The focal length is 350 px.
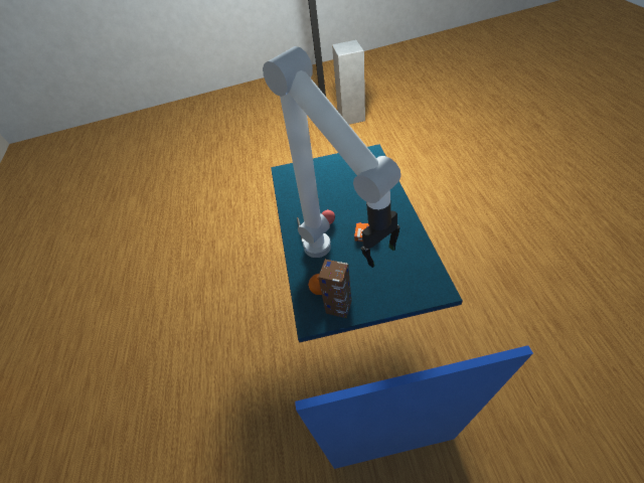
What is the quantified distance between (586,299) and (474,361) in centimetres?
159.2

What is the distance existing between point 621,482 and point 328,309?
146.7 centimetres

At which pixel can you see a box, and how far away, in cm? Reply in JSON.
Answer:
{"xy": [335, 288], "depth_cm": 99.3}

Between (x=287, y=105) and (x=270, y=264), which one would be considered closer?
(x=287, y=105)

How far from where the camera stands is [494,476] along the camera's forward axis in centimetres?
148.2

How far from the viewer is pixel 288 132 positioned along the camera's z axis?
35.62 inches

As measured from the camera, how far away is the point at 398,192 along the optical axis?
1.461 meters

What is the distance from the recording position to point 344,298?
40.56 inches

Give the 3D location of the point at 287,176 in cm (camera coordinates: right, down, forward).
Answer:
(-16.2, -30.2, 161.1)

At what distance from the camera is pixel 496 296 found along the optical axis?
2.009 m

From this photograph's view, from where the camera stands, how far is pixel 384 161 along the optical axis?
2.640 feet

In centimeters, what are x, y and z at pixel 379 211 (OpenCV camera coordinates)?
(14.4, -7.4, 86.2)

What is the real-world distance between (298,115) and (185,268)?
6.080 feet

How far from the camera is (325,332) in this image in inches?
43.27

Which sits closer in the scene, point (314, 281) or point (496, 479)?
point (314, 281)

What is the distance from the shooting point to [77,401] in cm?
189.1

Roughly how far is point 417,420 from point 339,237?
673mm

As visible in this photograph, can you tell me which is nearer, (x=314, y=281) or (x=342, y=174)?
(x=314, y=281)
